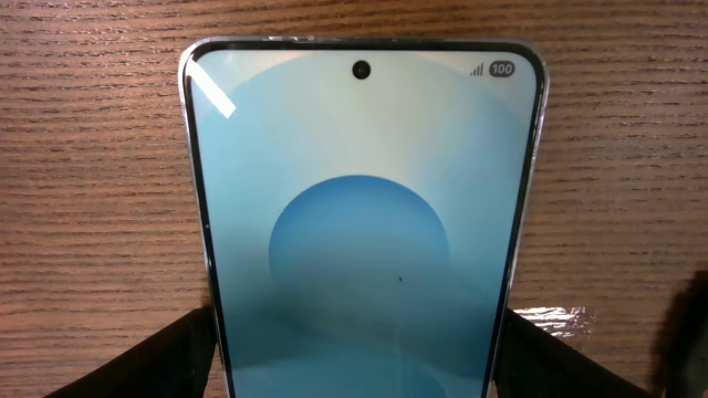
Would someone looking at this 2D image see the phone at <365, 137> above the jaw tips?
yes
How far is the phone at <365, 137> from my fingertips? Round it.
~5 cm
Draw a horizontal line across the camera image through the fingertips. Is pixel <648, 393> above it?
no
